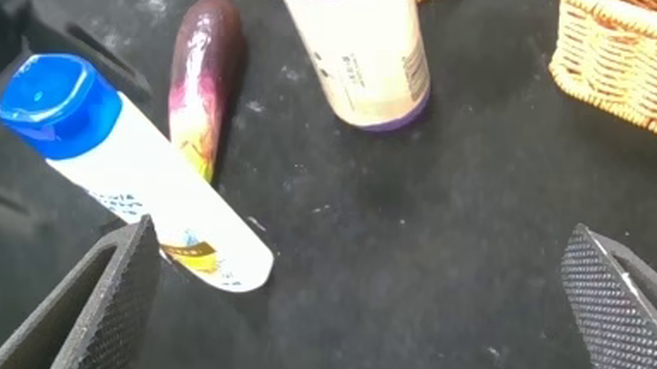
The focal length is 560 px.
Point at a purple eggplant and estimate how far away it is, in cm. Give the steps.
Position in the image: (203, 72)
Edge pixels: (171, 83), (236, 91)
Size in pixels = √((236 - 171)² + (91 - 83)²) = 65 px
True size ≈ 4.5 cm
Distance from the camera = focal length · true size / size in pixels = 560 · 4.5 / 65 = 38.8 cm
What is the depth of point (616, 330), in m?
0.097
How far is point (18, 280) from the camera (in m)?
0.402
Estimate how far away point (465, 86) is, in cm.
34.1
